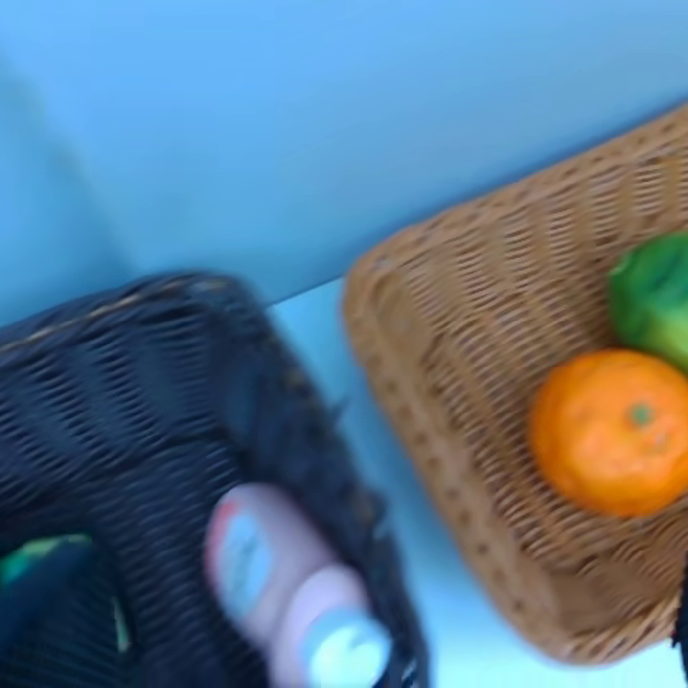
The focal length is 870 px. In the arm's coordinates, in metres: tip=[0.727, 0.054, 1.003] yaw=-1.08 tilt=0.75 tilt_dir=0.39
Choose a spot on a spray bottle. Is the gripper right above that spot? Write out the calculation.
Spray bottle: pixel (288, 588)
Spot straight below the gripper: (337, 617)
Offset right in the image ≈ -0.016 m
Offset up in the image ≈ 0.011 m
Image right, in the arm's axes = (cos(yaw), sin(yaw)) = (cos(-1.08), sin(-1.08)) = (0.471, -0.882)
Image up, in the arm's axes = (-sin(yaw), cos(yaw)) = (0.882, 0.471)
Move = offset right × image right + offset up × image up = -0.016 × (0.471, -0.882) + 0.011 × (0.882, 0.471) = (0.002, 0.019) m
Goal = tip + move = (0.727, 0.054) + (0.002, 0.019) = (0.729, 0.073) m
Length of the move = √(0.002² + 0.019²) = 0.019 m
Lined up (within 0.02 m)? 0.019 < 0.02, so yes
